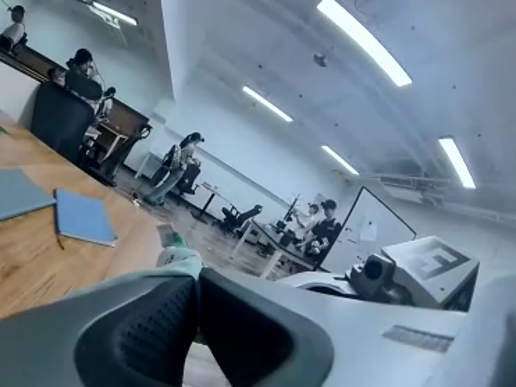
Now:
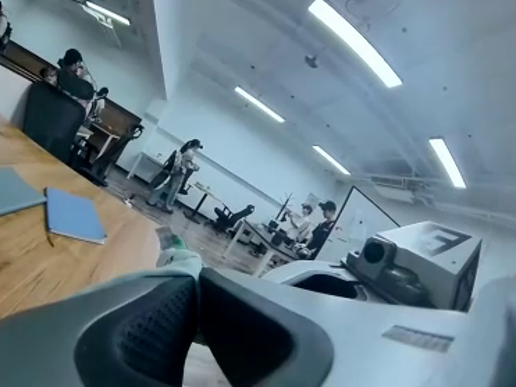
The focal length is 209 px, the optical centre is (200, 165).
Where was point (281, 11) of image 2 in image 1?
[289, 10]
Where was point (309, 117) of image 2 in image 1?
[317, 116]
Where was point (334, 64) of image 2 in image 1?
[343, 63]
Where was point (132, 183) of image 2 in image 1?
[140, 182]
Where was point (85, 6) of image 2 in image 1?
[92, 6]
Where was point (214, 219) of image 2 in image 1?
[222, 219]
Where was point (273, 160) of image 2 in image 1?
[281, 160]
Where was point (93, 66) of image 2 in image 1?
[101, 66]
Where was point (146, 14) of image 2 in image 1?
[153, 14]
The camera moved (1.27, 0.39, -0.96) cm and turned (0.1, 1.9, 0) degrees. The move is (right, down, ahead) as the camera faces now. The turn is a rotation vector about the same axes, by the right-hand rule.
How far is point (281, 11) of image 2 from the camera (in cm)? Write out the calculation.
In image 1: (289, 10)
Lens distortion: too large to triangulate
Depth ~ 235.2 cm
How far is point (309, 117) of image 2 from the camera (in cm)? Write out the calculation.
In image 1: (317, 116)
Lens distortion: too large to triangulate
Depth ~ 429.6 cm
